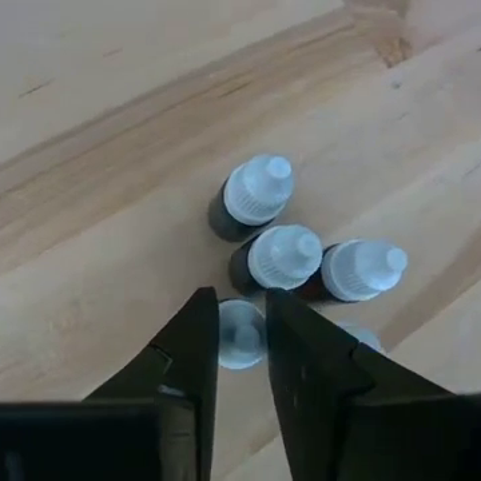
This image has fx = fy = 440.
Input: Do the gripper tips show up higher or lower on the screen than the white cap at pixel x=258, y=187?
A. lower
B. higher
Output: A.
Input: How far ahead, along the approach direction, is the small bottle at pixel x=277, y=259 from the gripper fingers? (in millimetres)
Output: 9 mm
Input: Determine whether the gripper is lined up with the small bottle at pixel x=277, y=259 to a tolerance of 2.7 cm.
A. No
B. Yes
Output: B.
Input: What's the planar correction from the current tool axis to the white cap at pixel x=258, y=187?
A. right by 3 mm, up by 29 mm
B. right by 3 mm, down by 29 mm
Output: A.
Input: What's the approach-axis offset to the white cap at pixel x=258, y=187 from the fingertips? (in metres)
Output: 0.015 m
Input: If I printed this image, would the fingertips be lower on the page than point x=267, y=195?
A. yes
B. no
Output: A.
